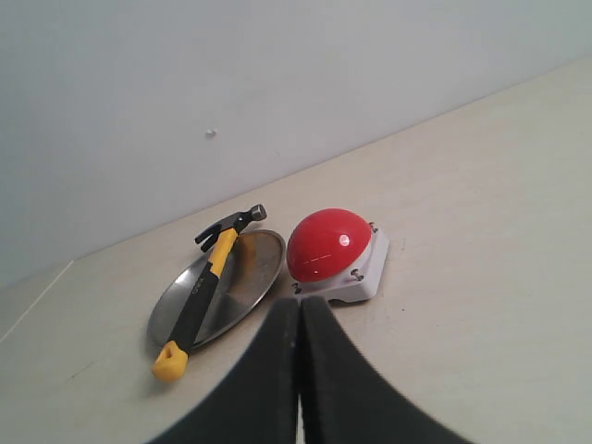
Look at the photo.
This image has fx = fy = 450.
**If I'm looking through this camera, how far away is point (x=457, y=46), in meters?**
approx. 0.601 m

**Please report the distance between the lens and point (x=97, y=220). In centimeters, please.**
approx. 98.6 cm

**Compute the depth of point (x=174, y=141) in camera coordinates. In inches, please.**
approx. 31.8 in

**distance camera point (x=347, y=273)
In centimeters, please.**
approx. 42.1 cm

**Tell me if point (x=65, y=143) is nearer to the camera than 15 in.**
no

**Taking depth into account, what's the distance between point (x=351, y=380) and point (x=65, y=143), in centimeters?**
approx. 92.2 cm

